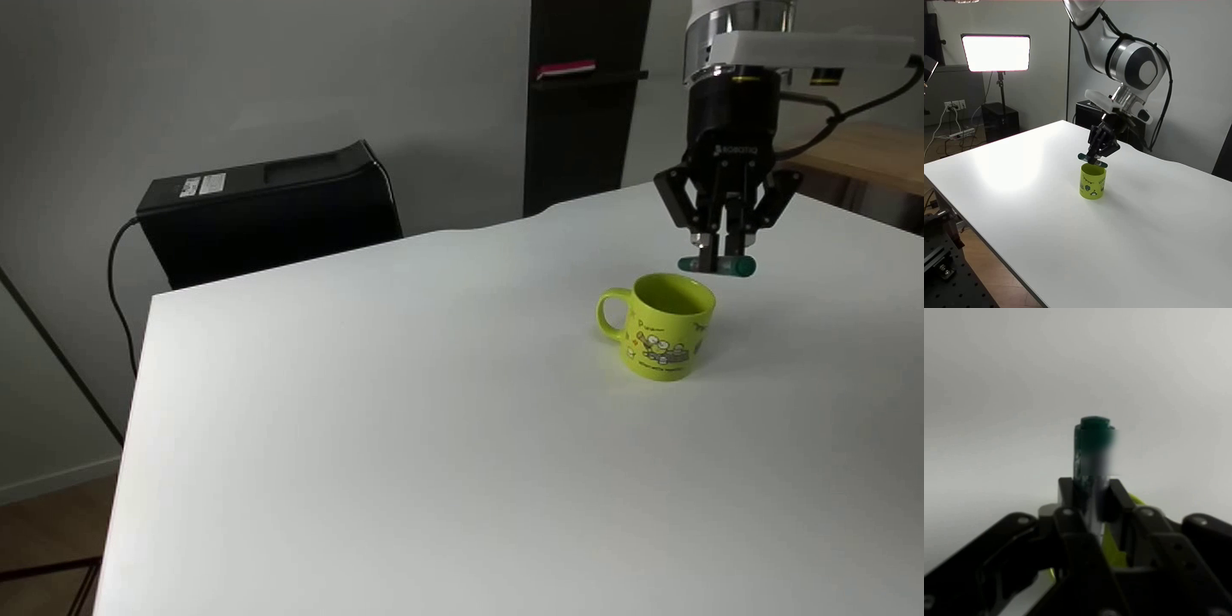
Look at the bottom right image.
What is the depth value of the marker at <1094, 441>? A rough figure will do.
Approx. 15 cm.
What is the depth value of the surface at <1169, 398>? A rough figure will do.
Approx. 35 cm.
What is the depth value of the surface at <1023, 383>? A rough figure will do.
Approx. 32 cm.
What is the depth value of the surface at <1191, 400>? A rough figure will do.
Approx. 36 cm.
